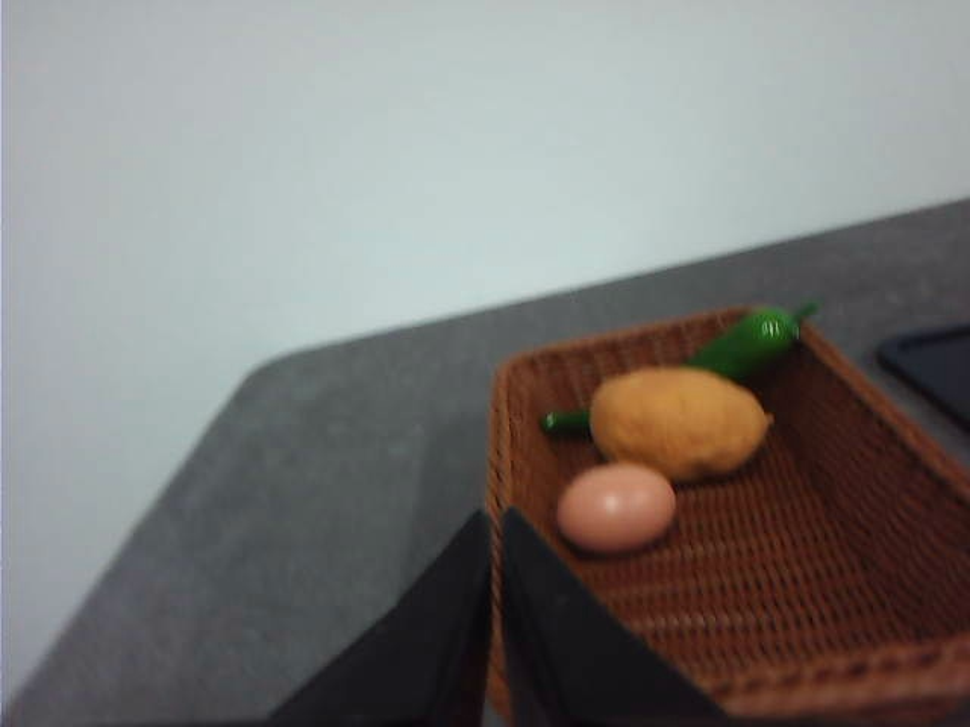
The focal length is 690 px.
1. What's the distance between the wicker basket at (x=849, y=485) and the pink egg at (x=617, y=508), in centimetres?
About 11.2 cm.
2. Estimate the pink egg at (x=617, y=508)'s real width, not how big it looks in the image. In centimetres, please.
About 5.8 cm.
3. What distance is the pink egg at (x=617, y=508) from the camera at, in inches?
About 13.0 in.
